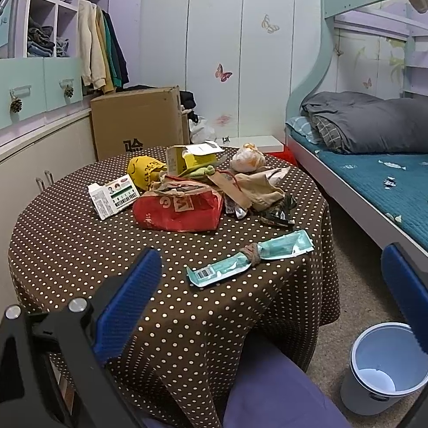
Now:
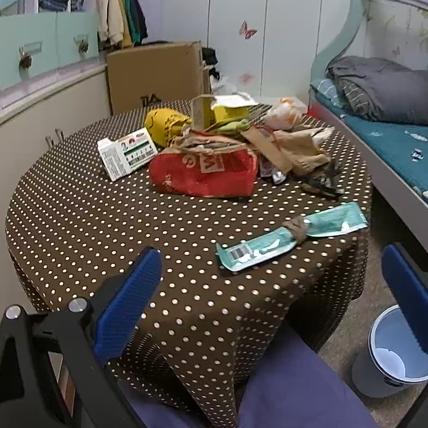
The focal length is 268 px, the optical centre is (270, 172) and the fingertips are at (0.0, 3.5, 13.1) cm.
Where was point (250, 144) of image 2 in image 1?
[215, 186]
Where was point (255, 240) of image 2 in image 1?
[217, 263]
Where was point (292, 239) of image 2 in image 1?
[248, 262]
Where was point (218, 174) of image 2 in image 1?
[188, 212]
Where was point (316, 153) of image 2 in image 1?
[271, 190]
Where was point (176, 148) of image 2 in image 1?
[154, 192]
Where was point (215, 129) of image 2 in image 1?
[186, 175]
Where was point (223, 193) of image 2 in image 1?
[194, 228]
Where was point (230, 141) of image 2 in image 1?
[198, 184]
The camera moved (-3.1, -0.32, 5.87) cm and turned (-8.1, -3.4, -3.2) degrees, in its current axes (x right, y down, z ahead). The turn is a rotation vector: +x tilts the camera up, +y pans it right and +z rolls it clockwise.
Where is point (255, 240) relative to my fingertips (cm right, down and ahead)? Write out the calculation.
In image 1: (217, 263)
Lens distortion: too large to triangulate
Depth ≈ 22.5 cm
Right of the camera ≈ -1.3 cm
Down from the camera ≈ 5.9 cm
From the fingertips = (right, down, depth) - fingertips = (-1.3, 5.9, 22.5) - (0.0, 3.5, 13.1) = (-1.3, 2.4, 9.4) cm
Is that point where the fingertips would close? no
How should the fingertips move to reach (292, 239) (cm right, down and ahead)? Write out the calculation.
In image 1: (248, 262)
Lens distortion: too large to triangulate
Depth ≈ 23.0 cm
Right of the camera ≈ 1.9 cm
Down from the camera ≈ 5.9 cm
From the fingertips = (right, down, depth) - fingertips = (1.9, 5.9, 23.0) - (0.0, 3.5, 13.1) = (1.9, 2.4, 9.9) cm
Is that point where the fingertips would close? no
